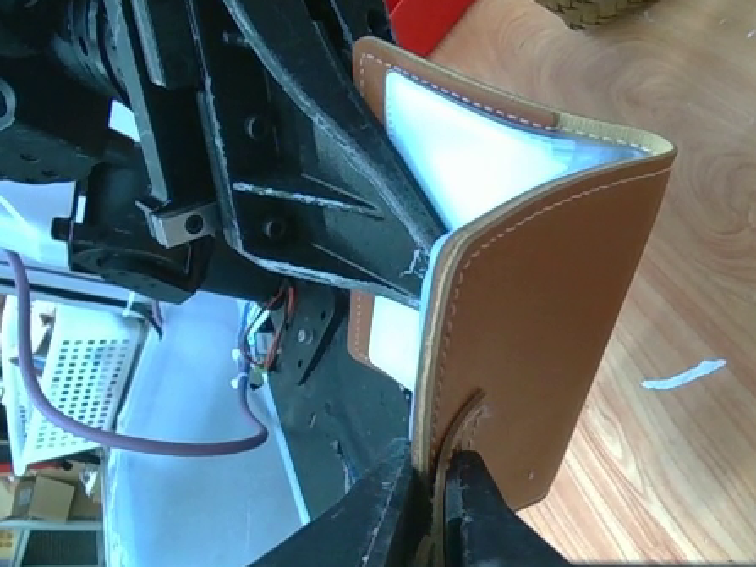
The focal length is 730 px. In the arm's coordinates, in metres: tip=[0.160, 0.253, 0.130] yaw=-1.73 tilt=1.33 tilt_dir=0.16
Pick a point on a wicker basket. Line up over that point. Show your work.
Wicker basket: at (602, 2)
Where the gripper would land: (533, 470)
Error right in the image: about -0.023 m (measured in the arm's xy plane; from this camera angle, the point appears right of the landing spot)
Error up in the image: about 0.190 m
Image right, in the arm's axes = (cos(yaw), sin(yaw)) = (cos(-1.73), sin(-1.73)) = (-0.159, -0.987)
Image up, in the arm's axes = (-sin(yaw), cos(yaw)) = (0.987, -0.159)
Move = error right * image right + error up * image up = -0.023 * (-0.159, -0.987) + 0.190 * (0.987, -0.159) = (0.191, -0.008) m
Target = tip + move = (0.160, 0.253) + (0.191, -0.008) = (0.351, 0.245) m
Distance to move = sqrt(0.191^2 + (-0.008)^2) = 0.191 m
Lined up before moving (within 0.02 m)? 0.191 >= 0.02, so no
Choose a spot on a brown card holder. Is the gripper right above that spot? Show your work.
Brown card holder: at (531, 268)
Where the gripper would land: (533, 470)
Error right in the image: about 0.035 m
Error up in the image: about 0.029 m
Image right, in the arm's axes = (cos(yaw), sin(yaw)) = (cos(-1.73), sin(-1.73)) = (-0.159, -0.987)
Image up, in the arm's axes = (-sin(yaw), cos(yaw)) = (0.987, -0.159)
Move = error right * image right + error up * image up = 0.035 * (-0.159, -0.987) + 0.029 * (0.987, -0.159) = (0.023, -0.039) m
Target = tip + move = (0.160, 0.253) + (0.023, -0.039) = (0.183, 0.214) m
Distance to move = sqrt(0.023^2 + (-0.039)^2) = 0.045 m
Lined up (within 0.02 m)? 0.045 >= 0.02, so no
